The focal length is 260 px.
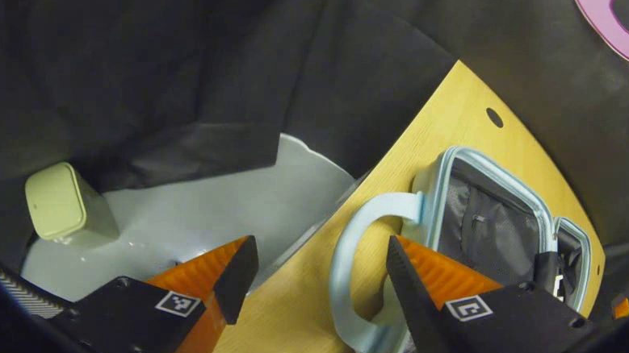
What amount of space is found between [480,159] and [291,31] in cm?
58.4

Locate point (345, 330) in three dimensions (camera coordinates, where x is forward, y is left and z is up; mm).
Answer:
(158, -20, -131)

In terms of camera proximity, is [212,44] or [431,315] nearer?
[431,315]

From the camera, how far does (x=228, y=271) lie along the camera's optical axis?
0.110 m

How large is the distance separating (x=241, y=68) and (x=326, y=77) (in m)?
0.291

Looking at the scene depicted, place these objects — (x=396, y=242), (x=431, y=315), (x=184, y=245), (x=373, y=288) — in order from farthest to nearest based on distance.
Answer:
(x=184, y=245), (x=373, y=288), (x=396, y=242), (x=431, y=315)

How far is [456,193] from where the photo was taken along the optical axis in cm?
26.5

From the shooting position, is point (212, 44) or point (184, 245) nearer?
point (212, 44)

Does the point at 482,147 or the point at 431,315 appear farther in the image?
the point at 482,147

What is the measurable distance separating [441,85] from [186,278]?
1.721 ft

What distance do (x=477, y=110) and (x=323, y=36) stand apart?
19.42 inches

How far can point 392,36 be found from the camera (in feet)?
1.840

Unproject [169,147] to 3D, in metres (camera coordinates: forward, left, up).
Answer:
(0.694, 0.439, 0.082)

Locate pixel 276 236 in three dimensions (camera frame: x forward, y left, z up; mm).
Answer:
(935, 141, -257)

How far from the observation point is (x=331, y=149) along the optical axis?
41.89 inches

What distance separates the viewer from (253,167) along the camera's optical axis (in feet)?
3.349

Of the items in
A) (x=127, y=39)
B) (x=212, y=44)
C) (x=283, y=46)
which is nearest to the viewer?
(x=127, y=39)

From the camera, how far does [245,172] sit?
3.239ft

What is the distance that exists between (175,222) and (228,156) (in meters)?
0.339

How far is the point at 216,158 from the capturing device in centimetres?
87.4

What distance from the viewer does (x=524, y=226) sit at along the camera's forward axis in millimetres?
255

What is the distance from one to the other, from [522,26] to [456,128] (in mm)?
348

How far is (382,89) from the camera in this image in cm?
71.6
